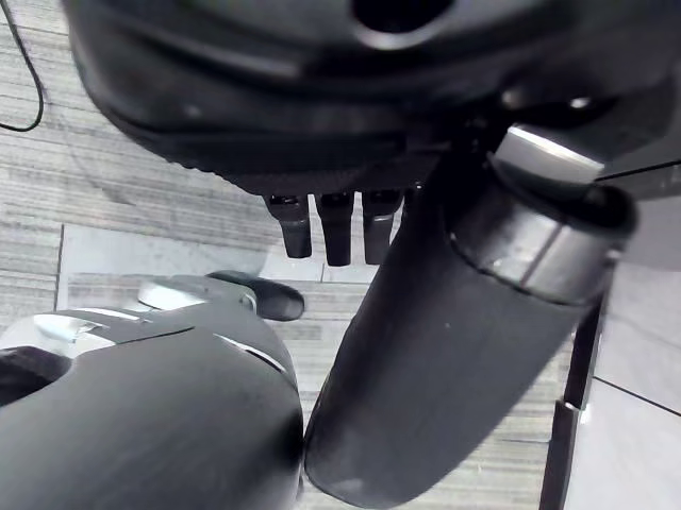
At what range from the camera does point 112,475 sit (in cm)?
6.7

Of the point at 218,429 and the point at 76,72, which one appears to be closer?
the point at 218,429

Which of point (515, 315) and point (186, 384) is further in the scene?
point (186, 384)

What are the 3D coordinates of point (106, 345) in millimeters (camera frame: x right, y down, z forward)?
(-109, 35, 141)

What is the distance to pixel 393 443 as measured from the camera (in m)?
0.067

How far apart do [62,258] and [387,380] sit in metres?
0.739

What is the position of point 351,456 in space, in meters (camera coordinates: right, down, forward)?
(-0.001, 0.044, 0.074)

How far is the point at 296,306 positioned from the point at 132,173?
1.240ft

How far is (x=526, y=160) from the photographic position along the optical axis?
4.4cm

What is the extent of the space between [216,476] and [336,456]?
3.2 centimetres

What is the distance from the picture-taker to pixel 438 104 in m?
0.047

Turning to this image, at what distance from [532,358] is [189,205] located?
65.0cm

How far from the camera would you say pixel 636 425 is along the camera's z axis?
1.946 feet

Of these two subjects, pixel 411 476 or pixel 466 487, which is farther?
pixel 466 487

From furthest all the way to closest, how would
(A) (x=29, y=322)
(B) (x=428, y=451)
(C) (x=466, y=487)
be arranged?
(C) (x=466, y=487) > (A) (x=29, y=322) > (B) (x=428, y=451)

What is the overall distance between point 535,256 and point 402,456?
51 mm

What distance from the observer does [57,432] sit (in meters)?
0.071

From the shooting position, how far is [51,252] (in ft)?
1.880

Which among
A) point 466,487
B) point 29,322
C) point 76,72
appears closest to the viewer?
point 29,322

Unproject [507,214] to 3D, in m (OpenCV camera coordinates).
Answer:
(0.020, -0.007, 0.043)

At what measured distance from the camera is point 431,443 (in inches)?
2.57

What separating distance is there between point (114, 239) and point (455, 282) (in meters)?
0.701

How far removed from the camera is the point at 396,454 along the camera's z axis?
0.069 metres
